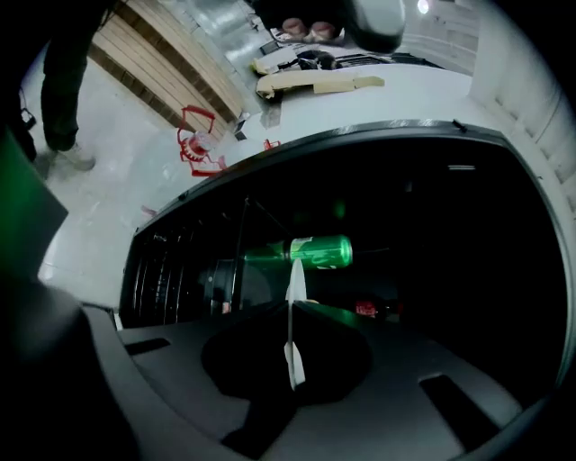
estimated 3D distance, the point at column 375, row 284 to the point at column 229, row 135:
156.2 cm.
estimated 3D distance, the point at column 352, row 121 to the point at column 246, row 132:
100.6 cm.
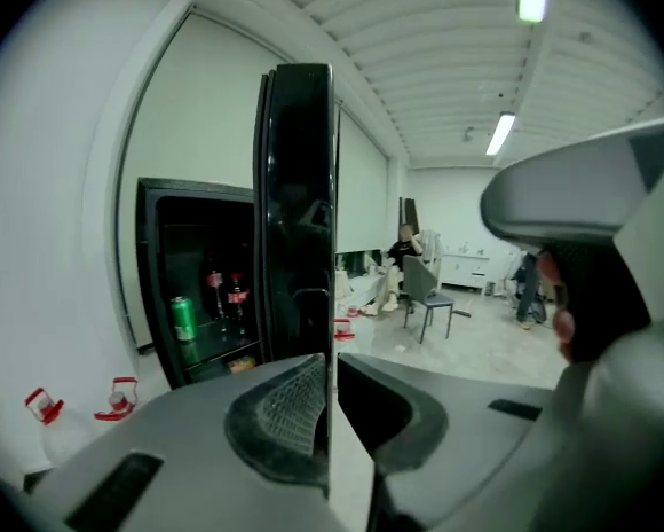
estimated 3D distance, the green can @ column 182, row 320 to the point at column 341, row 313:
89.8 cm.
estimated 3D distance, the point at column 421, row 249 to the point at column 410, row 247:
17.1 cm.
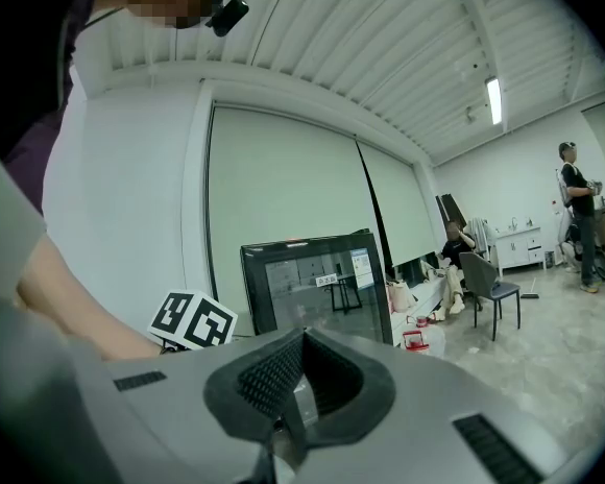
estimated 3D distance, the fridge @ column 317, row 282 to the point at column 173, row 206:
90.1 cm.
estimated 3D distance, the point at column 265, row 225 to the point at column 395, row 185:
224.9 cm.
